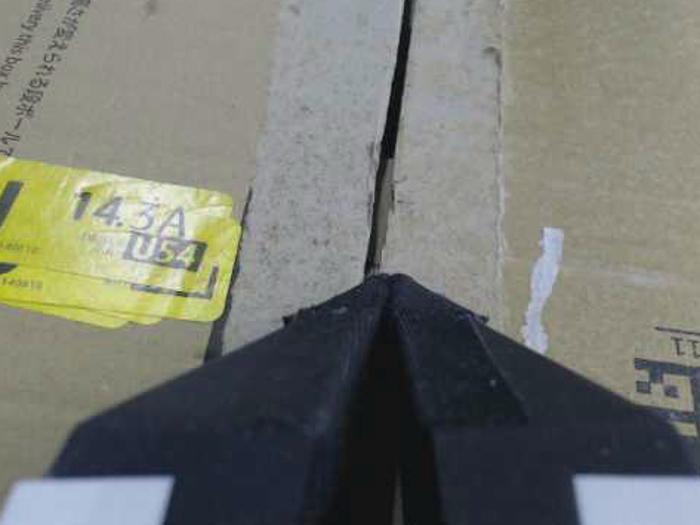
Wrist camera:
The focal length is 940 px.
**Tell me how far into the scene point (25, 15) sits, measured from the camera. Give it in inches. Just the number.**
9.1

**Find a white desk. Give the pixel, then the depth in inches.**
no white desk in this image

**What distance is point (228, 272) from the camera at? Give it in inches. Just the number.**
7.4

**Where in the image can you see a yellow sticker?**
(80, 243)

